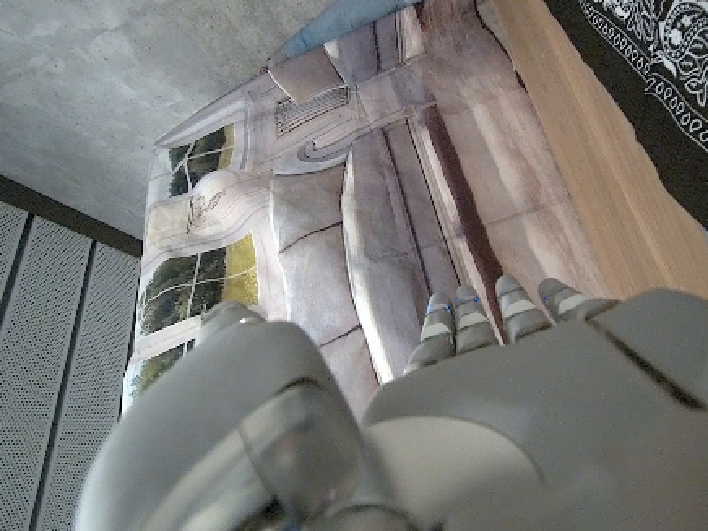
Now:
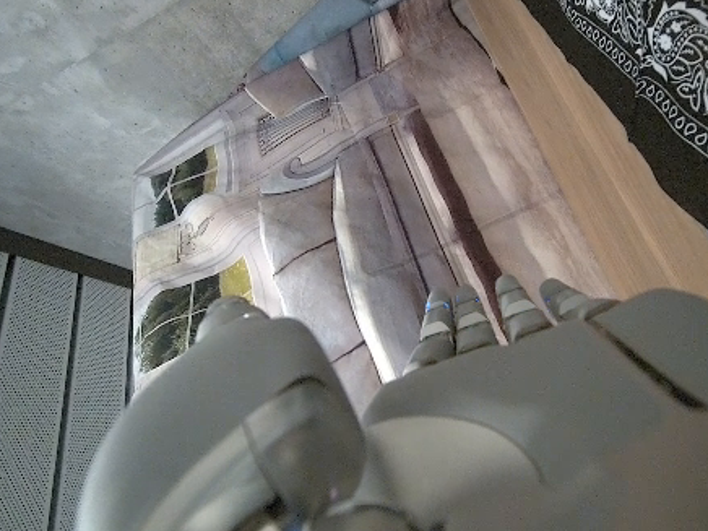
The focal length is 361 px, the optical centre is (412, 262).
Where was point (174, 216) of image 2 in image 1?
[188, 189]
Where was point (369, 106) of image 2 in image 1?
[387, 98]
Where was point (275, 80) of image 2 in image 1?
[297, 65]
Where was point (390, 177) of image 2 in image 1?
[401, 168]
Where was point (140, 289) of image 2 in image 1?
[148, 255]
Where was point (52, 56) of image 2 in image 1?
[87, 22]
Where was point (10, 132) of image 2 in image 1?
[40, 93]
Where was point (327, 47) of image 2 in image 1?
[351, 38]
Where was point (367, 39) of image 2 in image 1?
[391, 33]
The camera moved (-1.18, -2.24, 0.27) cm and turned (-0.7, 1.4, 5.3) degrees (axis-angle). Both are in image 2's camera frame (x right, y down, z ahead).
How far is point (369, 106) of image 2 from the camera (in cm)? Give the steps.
Same point in image 1: (387, 98)
Lens distortion: small, but non-square pixels can throw off triangulation
Depth by eye ~ 79.3 cm
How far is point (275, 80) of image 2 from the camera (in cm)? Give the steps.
Same point in image 1: (297, 65)
Lens distortion: small, but non-square pixels can throw off triangulation
Depth by eye ~ 90.0 cm
